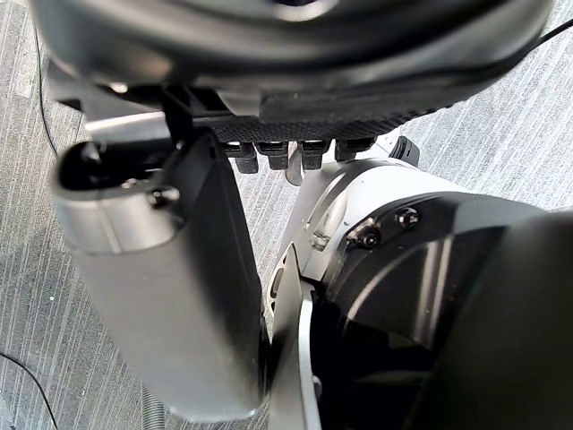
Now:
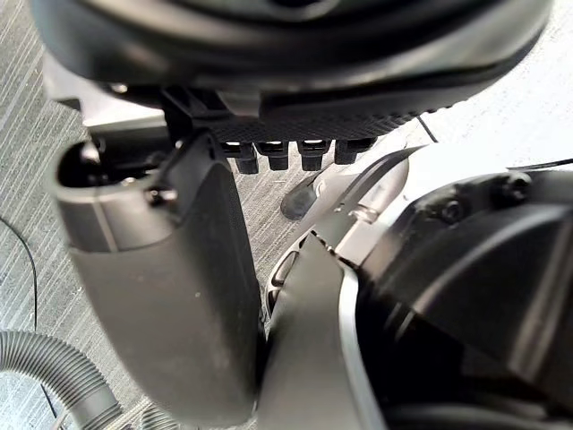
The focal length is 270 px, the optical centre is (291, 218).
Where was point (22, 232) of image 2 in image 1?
[19, 360]
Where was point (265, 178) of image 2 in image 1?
hidden
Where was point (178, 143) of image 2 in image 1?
on the gripper
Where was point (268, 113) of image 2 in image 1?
on the gripper
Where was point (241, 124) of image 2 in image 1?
on the gripper
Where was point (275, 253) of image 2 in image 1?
hidden
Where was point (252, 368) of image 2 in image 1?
on the gripper
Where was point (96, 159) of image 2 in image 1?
on the gripper
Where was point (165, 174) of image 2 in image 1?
on the gripper
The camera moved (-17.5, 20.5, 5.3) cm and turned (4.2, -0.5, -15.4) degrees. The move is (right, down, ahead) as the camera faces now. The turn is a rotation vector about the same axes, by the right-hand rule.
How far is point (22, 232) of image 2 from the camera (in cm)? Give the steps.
Match in image 1: (19, 360)
Lens distortion: too large to triangulate
Depth ≈ 68.5 cm
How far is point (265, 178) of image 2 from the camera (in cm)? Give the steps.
Match in image 1: hidden, so can't triangulate
Depth ≈ 62.2 cm
